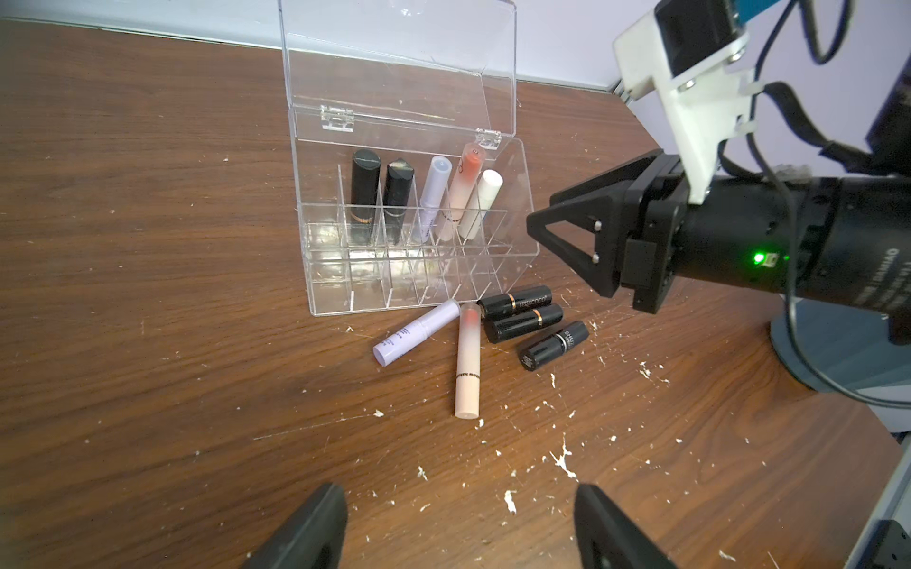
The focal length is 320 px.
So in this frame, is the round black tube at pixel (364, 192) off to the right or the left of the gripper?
left

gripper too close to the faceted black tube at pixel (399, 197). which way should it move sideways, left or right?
right

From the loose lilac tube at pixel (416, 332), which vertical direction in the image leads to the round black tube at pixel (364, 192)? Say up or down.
up

